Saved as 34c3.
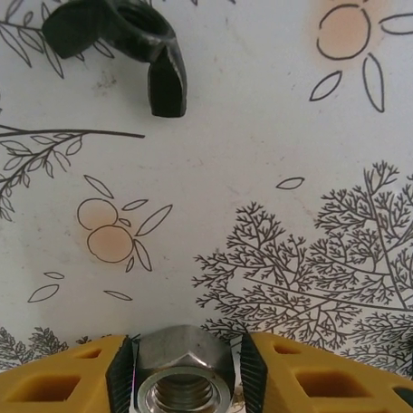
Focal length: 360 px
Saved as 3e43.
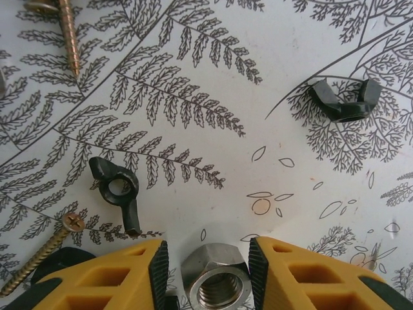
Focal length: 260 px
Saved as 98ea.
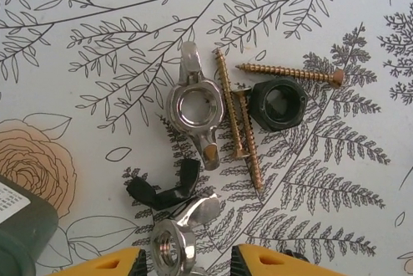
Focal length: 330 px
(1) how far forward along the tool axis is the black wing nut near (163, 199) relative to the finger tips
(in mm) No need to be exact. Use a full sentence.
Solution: Along the tool axis, the black wing nut near (163, 199) sits beyond the tool tip by 24 mm.
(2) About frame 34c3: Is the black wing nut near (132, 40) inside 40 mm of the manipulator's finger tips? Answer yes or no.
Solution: no
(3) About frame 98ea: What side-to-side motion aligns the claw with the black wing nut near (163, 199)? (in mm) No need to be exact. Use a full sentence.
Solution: Lining my fingers up with the black wing nut near (163, 199) takes a sideways move of 9 mm to the left.
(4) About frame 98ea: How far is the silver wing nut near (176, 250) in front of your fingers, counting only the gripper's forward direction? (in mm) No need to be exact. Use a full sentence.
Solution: The along-axis distance from the fingertips to the silver wing nut near (176, 250) works out to 20 mm.
